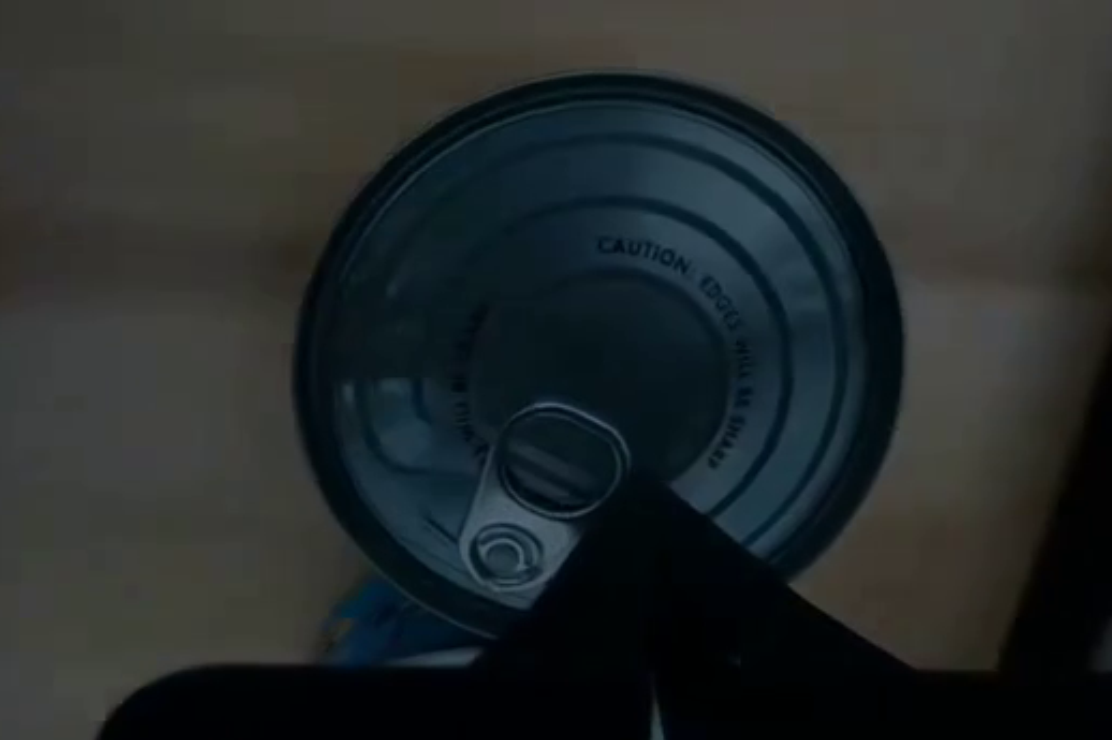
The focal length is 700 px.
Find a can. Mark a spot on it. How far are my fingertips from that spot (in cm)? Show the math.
Where the fingertips would meet: pixel (639, 508), depth: about 10.9 cm
Can: pixel (604, 256), depth: about 10.8 cm
Forward = object depth - fingertip depth = 10.8 - 10.9 = -0.1 cm
Right of the fingertips: about -0.5 cm
Down from the fingertips: about -3.9 cm
Straight-line distance = sqrt(forward^2 + right^2 + down^2) = sqrt((-0.1)^2 + (-0.5)^2 + (-3.9)^2) = 3.9 cm
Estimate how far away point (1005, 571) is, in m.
0.154
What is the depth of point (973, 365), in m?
0.137
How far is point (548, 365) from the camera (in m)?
0.112
